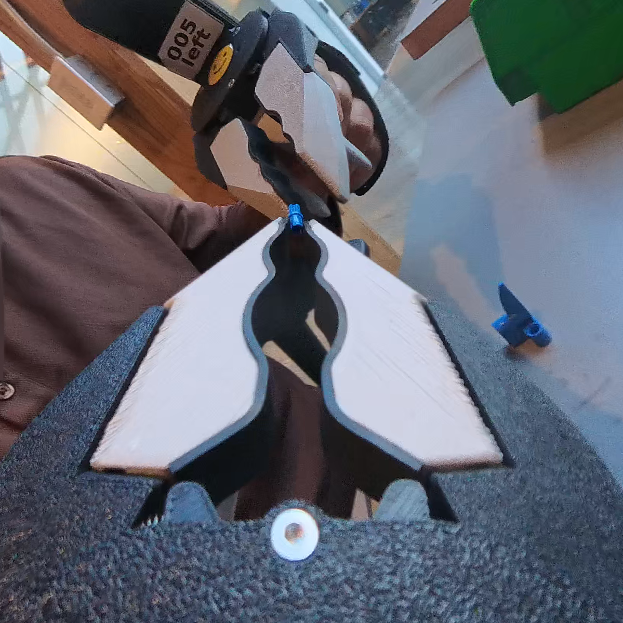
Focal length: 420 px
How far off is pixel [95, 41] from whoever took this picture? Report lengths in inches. 26.8 inches from the camera.
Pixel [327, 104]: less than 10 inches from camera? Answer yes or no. Yes.
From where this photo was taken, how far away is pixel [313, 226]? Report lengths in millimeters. About 127 millimeters.
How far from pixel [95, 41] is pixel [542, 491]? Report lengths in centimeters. Around 90.1 centimeters, point to point.
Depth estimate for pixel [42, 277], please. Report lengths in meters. 0.305 meters, roughly.
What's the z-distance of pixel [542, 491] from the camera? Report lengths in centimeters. 6.5 centimeters, roughly.
